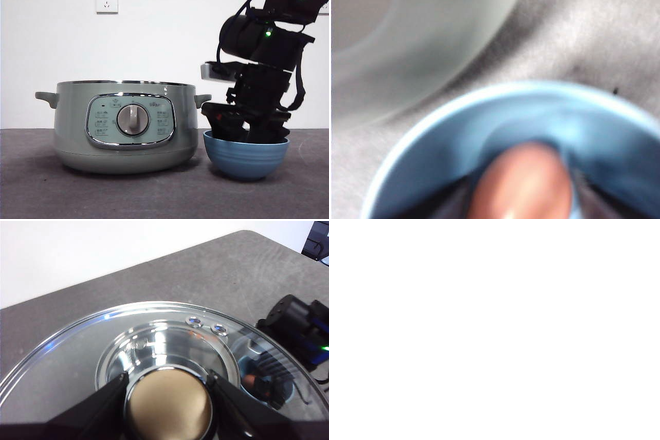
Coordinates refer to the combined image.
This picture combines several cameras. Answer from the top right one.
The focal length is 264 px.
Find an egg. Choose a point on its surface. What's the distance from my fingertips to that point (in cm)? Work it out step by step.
Where the fingertips would meet: pixel (523, 180), depth ~ 13.4 cm
Egg: pixel (520, 204), depth ~ 10.9 cm
Forward = object depth - fingertip depth = 10.9 - 13.4 = -2.5 cm
Right of the fingertips ~ -0.1 cm
Down from the fingertips ~ 0.5 cm
Total distance = sqrt(forward**2 + right**2 + down**2) = sqrt((-2.5)**2 + (-0.1)**2 + 0.5**2) = 2.6 cm
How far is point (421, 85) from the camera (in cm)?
10.9
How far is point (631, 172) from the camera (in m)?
0.116
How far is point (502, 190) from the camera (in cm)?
11.2
